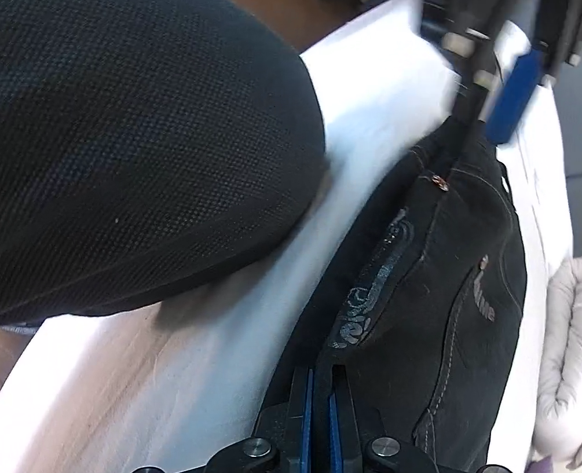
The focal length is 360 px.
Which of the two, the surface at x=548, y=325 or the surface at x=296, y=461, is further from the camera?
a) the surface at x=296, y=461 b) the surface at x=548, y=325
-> b
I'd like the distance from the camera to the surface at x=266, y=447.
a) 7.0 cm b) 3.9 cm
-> a
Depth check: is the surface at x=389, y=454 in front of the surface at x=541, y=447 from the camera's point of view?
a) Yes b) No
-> a
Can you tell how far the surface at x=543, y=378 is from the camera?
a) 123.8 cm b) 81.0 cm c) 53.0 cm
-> b
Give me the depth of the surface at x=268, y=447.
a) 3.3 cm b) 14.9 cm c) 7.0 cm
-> c
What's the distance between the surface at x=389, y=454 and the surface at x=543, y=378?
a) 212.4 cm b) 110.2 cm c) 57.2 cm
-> b
